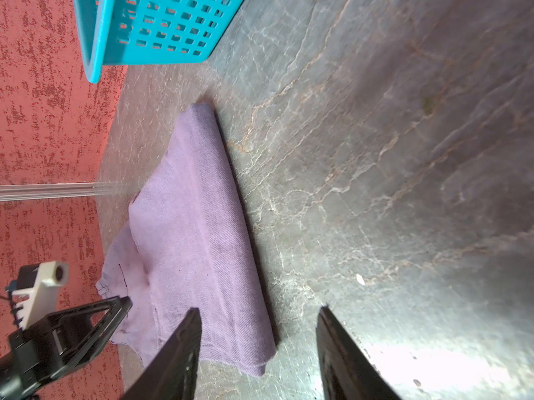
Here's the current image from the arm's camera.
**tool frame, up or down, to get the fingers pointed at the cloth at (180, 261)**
For pointing at the cloth at (180, 261), the required vertical shift in the gripper's frame is down.

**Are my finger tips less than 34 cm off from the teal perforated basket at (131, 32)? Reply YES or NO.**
YES

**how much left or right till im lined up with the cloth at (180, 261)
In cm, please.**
My estimate is 10.4 cm left.

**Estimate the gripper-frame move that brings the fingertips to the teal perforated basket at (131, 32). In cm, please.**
The gripper should go 9.5 cm left, 11.5 cm up and 13.8 cm forward.

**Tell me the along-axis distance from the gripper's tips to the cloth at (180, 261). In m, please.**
The cloth at (180, 261) is 0.174 m ahead.

